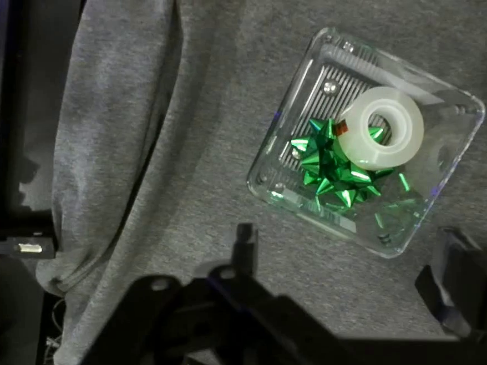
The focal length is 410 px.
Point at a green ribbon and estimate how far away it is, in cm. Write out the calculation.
Position in the image: (339, 178)
Endpoints: (295, 138), (369, 197)
Size in the image = √((369 - 295)² + (197 - 138)²) = 95 px
Physical size ≈ 7.1 cm
Depth = focal length × physical size / size in the image = 410 × 7.1 / 95 = 30.6 cm
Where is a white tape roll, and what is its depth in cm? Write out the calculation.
Position in the image: (383, 101)
Endpoints: (342, 148), (419, 110)
Size in the image = √((419 - 342)² + (148 - 110)²) = 86 px
Physical size ≈ 5.7 cm
Depth = focal length × physical size / size in the image = 410 × 5.7 / 86 = 27.2 cm
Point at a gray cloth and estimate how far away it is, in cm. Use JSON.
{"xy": [183, 67], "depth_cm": 27.3}
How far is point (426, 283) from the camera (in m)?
0.274
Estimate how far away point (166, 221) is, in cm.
33.0
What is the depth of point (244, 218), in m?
0.326
